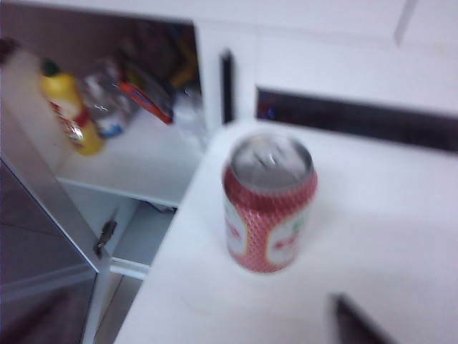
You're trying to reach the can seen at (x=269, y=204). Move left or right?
right
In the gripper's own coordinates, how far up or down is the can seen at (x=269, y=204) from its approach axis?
4 cm down
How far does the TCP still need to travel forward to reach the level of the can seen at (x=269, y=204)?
10 cm
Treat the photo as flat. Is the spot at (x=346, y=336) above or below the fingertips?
below
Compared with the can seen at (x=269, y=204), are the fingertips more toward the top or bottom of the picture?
bottom
